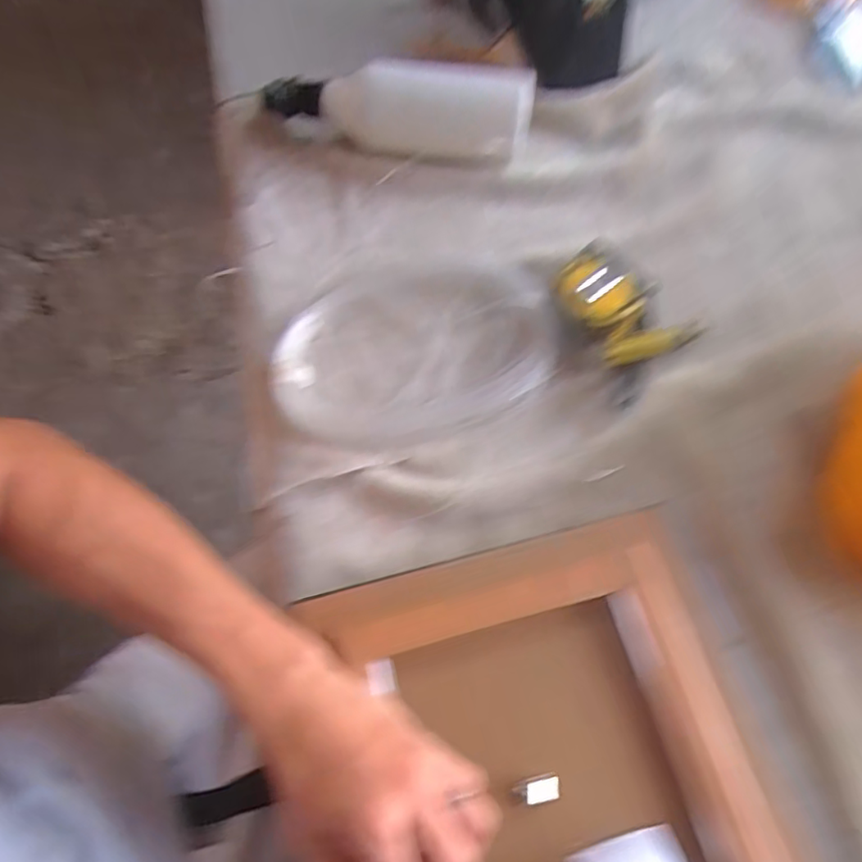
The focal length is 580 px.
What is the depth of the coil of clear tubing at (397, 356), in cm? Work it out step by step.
Endpoints: (271, 382), (555, 325)
Real size ≈ 21.8 cm
Size in the image = √((555 − 271)² + (382 − 325)²) = 290 px
Depth = focal length × real size / size in the image = 580 × 21.8 / 290 = 43.6 cm
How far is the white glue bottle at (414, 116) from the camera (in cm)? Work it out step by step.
Endpoints: (261, 96), (532, 116)
Real size ≈ 23.5 cm
Size in the image = √((532 − 261)² + (116 − 96)²) = 272 px
Depth = focal length × real size / size in the image = 580 × 23.5 / 272 = 50.1 cm
